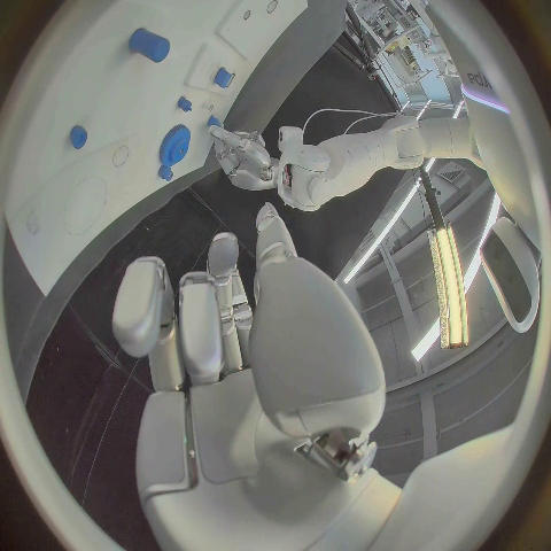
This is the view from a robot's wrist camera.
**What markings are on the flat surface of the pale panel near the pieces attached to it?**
It has thin outlines of circles and other shapes drawn on it.

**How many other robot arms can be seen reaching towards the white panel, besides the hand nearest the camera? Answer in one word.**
One

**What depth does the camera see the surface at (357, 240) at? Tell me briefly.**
121.3 cm.

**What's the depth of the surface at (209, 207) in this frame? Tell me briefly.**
Maybe 77.1 cm.

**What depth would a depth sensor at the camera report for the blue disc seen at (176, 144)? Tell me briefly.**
It's 17.7 cm away.

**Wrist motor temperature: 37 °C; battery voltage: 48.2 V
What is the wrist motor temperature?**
The wrist motor temperature is 37 °C.

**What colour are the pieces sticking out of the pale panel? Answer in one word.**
Blue

